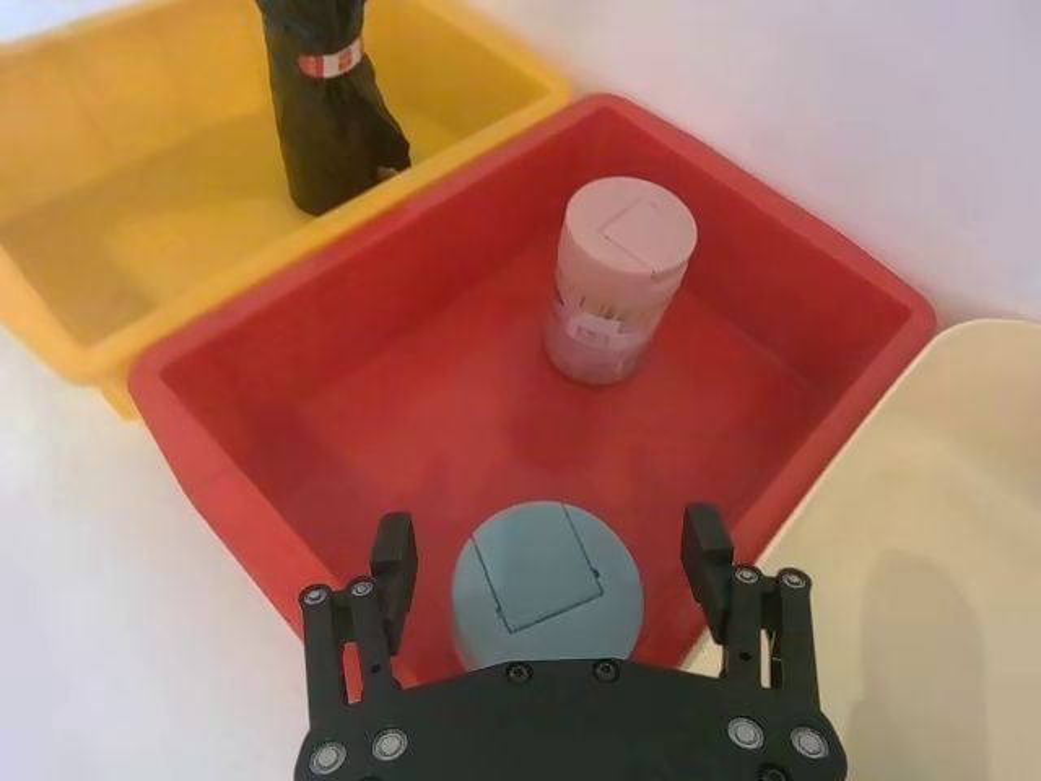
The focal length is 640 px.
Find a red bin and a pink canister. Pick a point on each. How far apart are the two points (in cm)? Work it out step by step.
Red bin: at (293, 350), depth ≈ 24.1 cm
Pink canister: at (618, 277), depth ≈ 22.6 cm
Offset in the image plane ≈ 12.3 cm
Depth offset = 24.1 − 22.6 = 1.5 cm
Total distance = √(offset in the image plane² + depth offset²) = √(12.3² + 1.5²) = 12.4 cm
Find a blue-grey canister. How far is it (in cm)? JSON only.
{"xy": [537, 586], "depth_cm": 16.3}
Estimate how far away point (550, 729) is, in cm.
10.2
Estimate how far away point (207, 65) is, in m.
0.327
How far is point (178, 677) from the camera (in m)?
0.222
